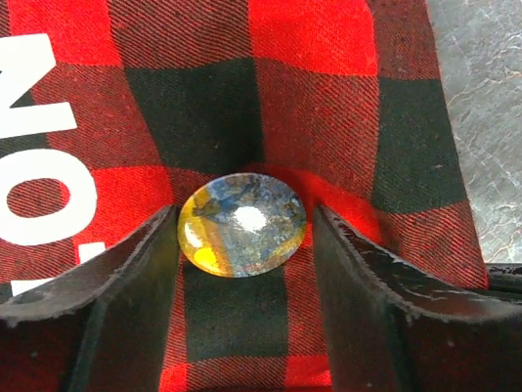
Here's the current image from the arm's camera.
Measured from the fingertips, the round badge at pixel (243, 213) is 1.6 cm away.
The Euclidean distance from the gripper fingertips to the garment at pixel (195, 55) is 5.8 cm.
